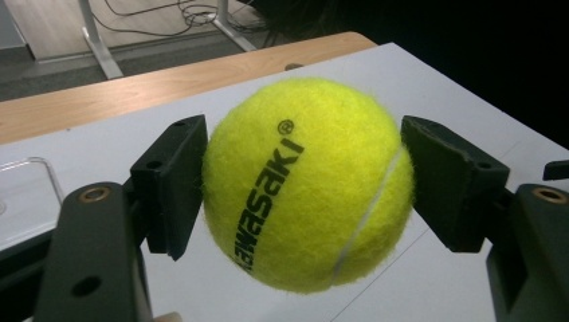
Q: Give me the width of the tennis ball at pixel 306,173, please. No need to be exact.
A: 5 cm
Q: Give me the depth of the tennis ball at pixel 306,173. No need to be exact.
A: 6 cm
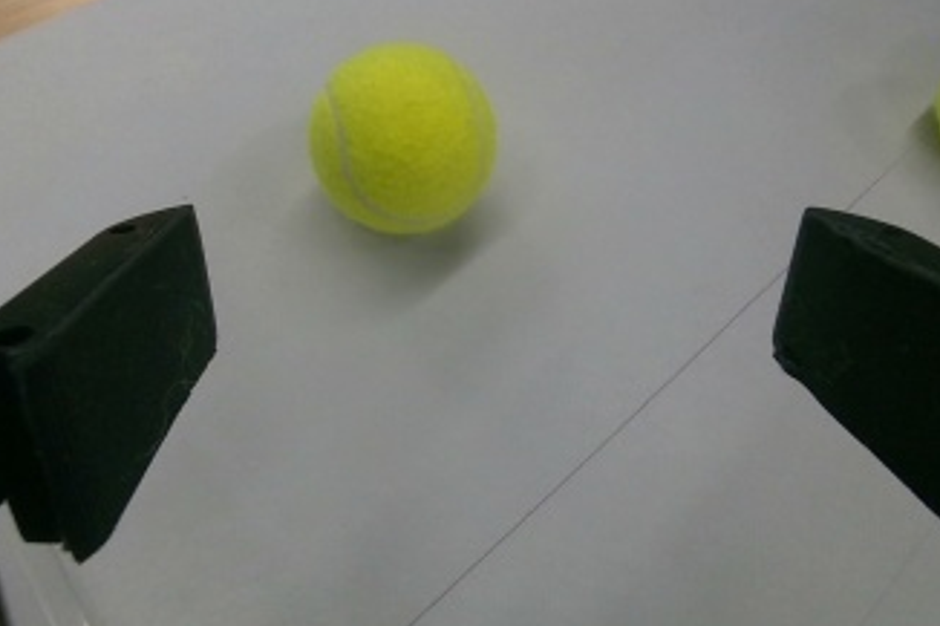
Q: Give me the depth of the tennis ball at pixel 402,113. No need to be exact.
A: 19 cm
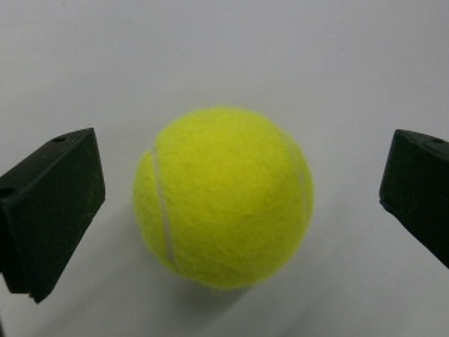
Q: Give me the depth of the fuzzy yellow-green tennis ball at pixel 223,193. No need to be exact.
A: 9 cm
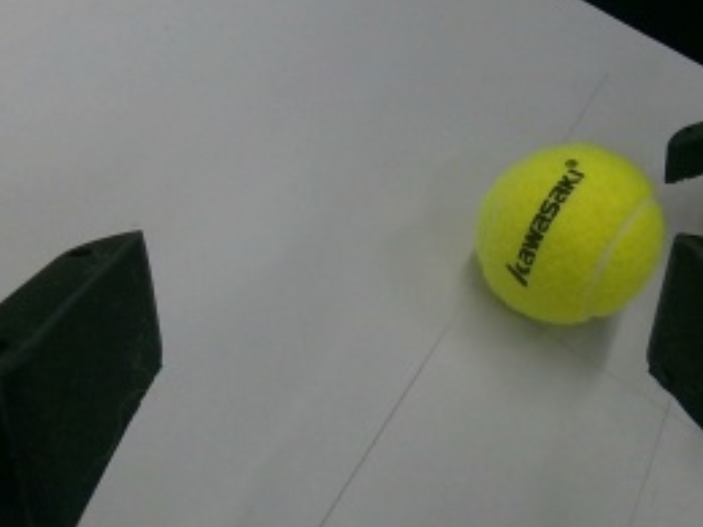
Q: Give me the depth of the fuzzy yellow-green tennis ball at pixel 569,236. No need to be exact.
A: 19 cm
